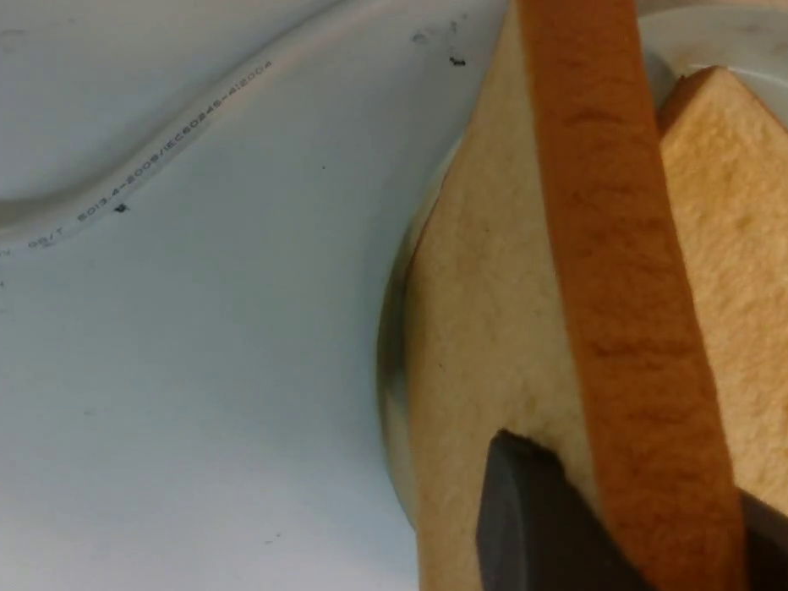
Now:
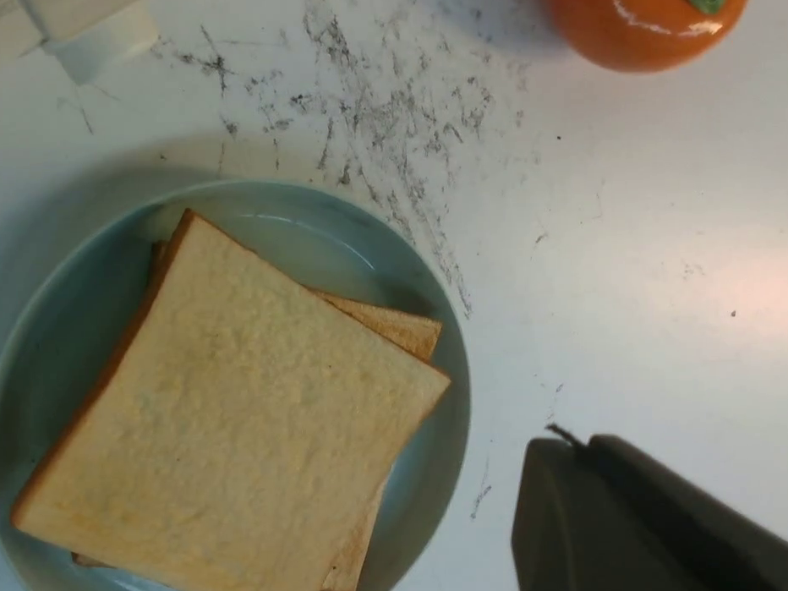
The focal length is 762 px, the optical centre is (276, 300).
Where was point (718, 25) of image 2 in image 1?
out of view
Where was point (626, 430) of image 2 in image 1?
out of view
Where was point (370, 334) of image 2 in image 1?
out of view
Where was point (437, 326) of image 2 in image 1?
out of view
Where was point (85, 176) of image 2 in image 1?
hidden
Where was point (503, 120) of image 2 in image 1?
out of view
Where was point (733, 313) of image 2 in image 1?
out of view
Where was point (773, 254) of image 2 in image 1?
out of view
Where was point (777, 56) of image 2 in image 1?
out of view
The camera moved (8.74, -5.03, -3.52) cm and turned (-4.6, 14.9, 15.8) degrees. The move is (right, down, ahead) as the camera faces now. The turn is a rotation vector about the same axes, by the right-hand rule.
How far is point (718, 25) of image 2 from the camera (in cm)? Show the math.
In image 1: out of view, so can't triangulate
Depth ≈ 28.1 cm
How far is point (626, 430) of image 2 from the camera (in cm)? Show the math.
In image 1: out of view, so can't triangulate
Depth ≈ 37.0 cm
